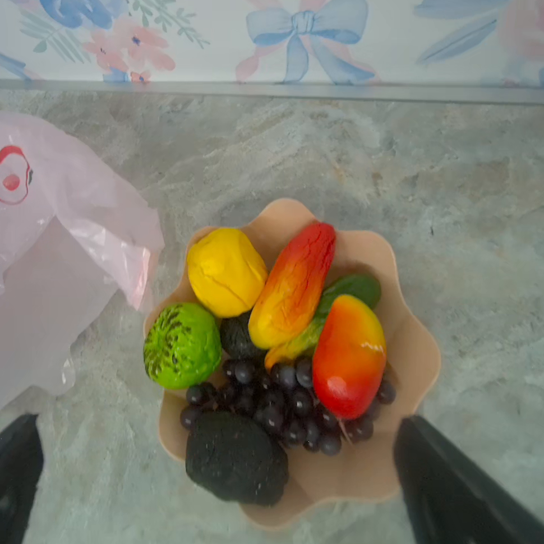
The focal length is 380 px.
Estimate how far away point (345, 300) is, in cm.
30.5
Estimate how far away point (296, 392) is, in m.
0.310
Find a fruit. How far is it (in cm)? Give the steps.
Position in the image: (291, 287)
Edge pixels: (265, 348), (326, 223)
Size in pixels = sqrt((326 - 265)^2 + (348 - 223)^2) = 139 px
Physical size: about 12.2 cm
Depth = focal length * physical size / size in pixels = 380 * 12.2 / 139 = 33.4 cm
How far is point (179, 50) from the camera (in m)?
0.542
